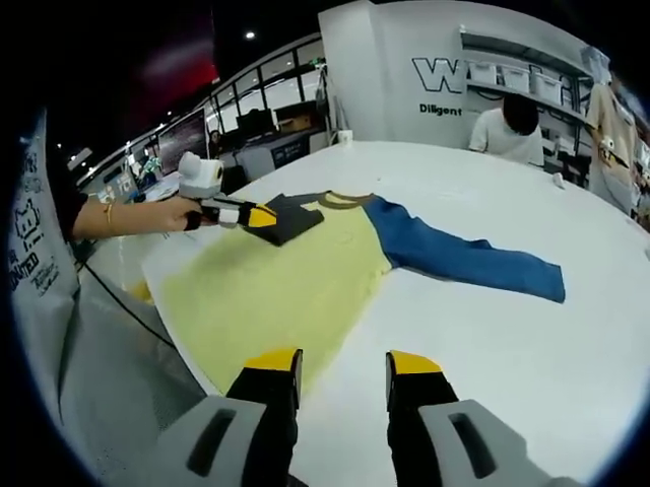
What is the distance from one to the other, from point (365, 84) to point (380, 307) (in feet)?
8.918

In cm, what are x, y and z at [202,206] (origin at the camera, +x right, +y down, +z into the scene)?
(-22.1, -7.8, 29.9)

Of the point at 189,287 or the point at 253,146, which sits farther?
the point at 253,146

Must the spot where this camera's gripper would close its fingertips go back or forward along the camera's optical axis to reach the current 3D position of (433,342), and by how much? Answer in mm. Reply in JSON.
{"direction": "forward", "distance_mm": 73}

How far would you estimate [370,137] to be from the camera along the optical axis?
2.401 meters

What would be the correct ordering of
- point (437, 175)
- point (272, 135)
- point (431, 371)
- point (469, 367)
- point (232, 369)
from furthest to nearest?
point (272, 135)
point (437, 175)
point (232, 369)
point (469, 367)
point (431, 371)

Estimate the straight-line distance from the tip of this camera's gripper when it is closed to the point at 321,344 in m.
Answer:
0.107

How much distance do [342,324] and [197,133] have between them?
85.4cm

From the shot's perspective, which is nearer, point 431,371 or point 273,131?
point 431,371

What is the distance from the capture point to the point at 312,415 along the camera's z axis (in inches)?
6.27

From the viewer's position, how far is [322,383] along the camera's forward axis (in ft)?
0.609

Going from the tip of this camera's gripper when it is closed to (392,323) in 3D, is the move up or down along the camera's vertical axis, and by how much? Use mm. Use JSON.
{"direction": "down", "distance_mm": 24}

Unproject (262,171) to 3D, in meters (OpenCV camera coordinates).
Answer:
(-0.860, -0.948, 2.264)

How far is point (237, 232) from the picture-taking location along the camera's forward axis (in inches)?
17.37

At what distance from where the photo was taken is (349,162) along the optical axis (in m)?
0.736

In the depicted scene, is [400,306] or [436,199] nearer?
[400,306]

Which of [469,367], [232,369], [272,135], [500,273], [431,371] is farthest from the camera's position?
[272,135]

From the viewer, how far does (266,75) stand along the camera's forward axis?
117.89 inches

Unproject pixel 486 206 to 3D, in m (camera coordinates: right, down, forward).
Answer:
(0.342, -0.107, 0.394)

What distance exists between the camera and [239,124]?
2315mm

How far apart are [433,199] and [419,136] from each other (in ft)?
7.779

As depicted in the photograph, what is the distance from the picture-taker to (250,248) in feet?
1.267

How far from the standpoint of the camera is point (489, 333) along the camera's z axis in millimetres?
189

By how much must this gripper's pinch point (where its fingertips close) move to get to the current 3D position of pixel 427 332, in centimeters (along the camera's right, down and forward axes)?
(8.9, 3.2, 8.4)

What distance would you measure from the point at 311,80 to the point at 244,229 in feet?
12.163

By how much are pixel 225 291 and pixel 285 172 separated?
0.591 meters

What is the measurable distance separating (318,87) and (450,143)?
175.8 cm
